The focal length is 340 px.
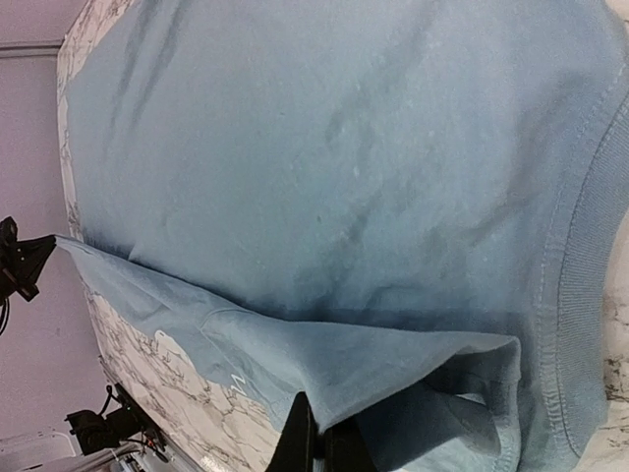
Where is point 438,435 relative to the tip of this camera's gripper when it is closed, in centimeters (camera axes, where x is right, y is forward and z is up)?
(5.3, 2.1, -3.0)

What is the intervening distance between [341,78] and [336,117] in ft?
0.060

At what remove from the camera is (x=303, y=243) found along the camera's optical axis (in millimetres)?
174

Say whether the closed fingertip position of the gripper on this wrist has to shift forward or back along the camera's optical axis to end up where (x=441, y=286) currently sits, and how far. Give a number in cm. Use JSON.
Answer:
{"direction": "forward", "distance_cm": 3.6}

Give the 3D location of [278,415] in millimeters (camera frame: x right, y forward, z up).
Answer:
(-20, 218, -129)

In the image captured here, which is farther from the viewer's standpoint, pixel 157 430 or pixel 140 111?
pixel 157 430

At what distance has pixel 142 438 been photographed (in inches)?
21.49

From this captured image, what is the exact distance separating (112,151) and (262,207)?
254mm

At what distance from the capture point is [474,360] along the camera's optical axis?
12.4 centimetres

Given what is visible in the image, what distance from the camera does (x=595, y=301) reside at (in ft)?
0.304

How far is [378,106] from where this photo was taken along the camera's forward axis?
131 millimetres

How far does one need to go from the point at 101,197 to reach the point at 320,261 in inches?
13.97

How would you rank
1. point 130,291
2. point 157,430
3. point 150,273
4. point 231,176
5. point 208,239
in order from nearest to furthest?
1. point 231,176
2. point 208,239
3. point 150,273
4. point 130,291
5. point 157,430

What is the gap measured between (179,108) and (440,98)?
0.191 metres

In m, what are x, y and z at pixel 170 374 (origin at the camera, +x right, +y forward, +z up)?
(-0.164, 0.363, -0.169)

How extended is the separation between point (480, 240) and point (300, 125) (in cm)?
9.9

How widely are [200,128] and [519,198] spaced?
0.195 metres

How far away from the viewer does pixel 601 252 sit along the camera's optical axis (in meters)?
0.089

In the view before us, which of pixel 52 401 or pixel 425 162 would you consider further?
pixel 52 401

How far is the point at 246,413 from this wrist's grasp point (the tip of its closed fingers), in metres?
0.210

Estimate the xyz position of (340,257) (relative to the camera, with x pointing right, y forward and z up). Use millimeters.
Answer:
(16, 160, -11)

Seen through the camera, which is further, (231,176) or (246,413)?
(246,413)

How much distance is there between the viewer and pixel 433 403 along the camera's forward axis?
4.92 inches

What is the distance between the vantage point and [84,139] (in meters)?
0.410

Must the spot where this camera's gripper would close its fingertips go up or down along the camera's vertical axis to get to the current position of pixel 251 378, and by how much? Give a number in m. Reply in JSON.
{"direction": "down", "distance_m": 0.052}

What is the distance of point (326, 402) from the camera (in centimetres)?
8.1

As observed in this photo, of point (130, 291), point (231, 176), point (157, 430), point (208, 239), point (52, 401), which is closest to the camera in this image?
point (231, 176)
